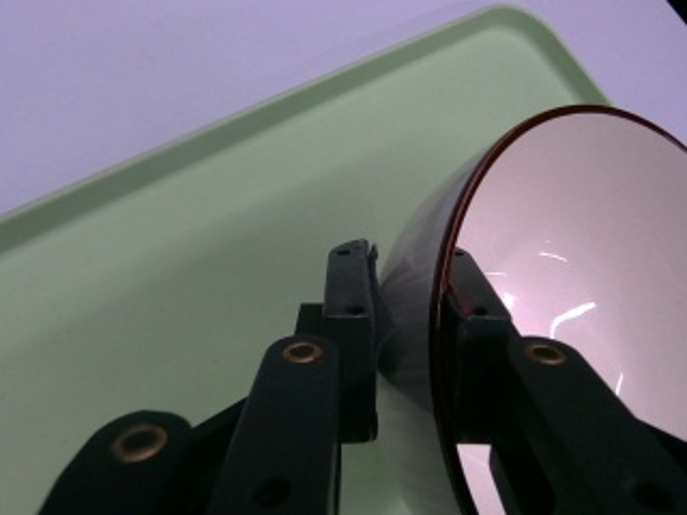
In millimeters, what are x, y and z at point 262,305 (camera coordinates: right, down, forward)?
(-31, 19, 183)

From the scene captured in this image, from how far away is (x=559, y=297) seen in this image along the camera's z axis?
169mm

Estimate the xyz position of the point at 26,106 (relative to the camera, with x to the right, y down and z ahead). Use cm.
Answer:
(-12.2, -5.8, 17.9)

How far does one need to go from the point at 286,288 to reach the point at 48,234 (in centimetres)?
8.7

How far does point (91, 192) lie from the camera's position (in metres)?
0.169

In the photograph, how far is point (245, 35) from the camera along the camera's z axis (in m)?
0.225

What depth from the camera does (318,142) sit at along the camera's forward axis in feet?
0.709

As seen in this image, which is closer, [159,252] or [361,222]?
[159,252]

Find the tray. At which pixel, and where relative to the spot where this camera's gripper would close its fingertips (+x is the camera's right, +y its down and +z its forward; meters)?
[164, 267], offset (-0.078, -0.004, 0.062)

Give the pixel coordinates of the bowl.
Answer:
(625, 290)

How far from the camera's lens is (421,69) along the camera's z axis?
253 millimetres

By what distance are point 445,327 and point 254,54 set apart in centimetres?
18.9

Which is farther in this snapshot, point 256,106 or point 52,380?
point 256,106

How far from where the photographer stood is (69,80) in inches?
7.40

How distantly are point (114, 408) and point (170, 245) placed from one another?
0.198 ft

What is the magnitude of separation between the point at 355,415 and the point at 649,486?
0.043 metres

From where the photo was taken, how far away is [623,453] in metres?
0.051

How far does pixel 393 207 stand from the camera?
219mm
